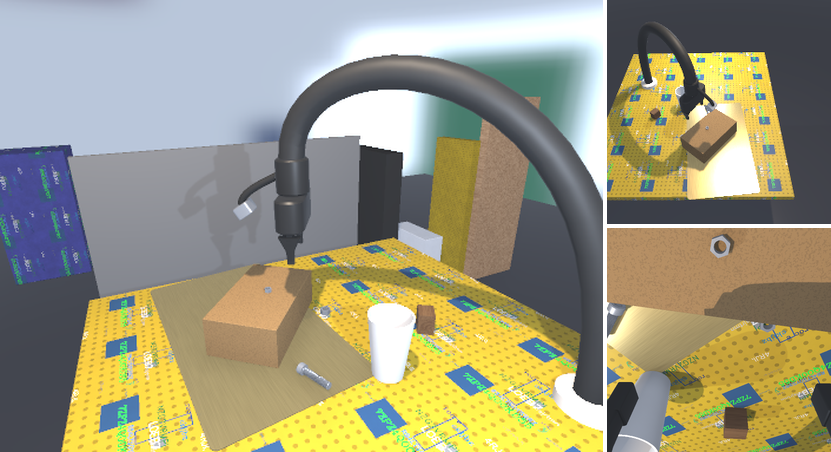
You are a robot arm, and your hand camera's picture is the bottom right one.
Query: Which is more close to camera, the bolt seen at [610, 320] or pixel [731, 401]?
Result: The bolt seen at [610, 320]
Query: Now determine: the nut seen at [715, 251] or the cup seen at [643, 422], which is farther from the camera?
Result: The cup
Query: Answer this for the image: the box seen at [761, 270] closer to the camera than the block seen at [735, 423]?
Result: Yep
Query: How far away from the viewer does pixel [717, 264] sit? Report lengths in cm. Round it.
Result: 15 centimetres
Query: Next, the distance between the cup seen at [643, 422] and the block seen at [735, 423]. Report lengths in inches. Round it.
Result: 6 inches
